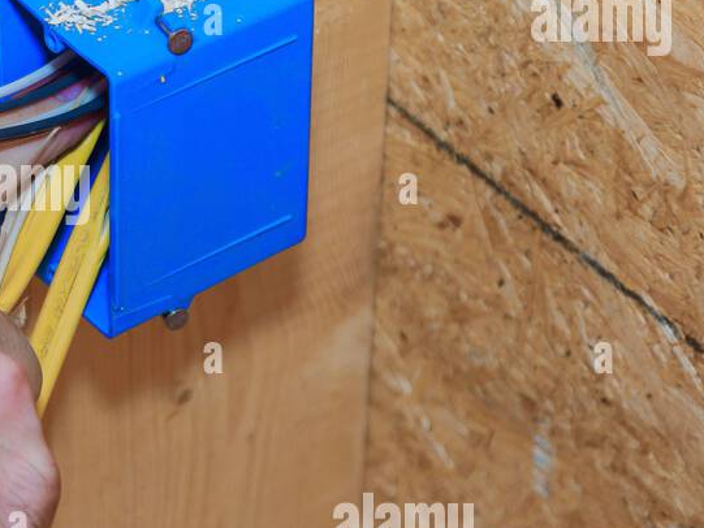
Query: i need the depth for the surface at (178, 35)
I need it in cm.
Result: It's about 92.8 centimeters away.
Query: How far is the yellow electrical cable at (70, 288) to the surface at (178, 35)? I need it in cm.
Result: Around 10.2 centimeters.
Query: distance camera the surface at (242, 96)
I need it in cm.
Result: Roughly 96.1 centimeters.
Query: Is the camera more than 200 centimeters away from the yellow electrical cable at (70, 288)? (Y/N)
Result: N.
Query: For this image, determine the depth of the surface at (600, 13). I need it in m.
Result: The camera is 0.985 meters from the surface at (600, 13).
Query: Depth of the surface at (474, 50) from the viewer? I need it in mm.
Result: The depth is 1037 millimeters.
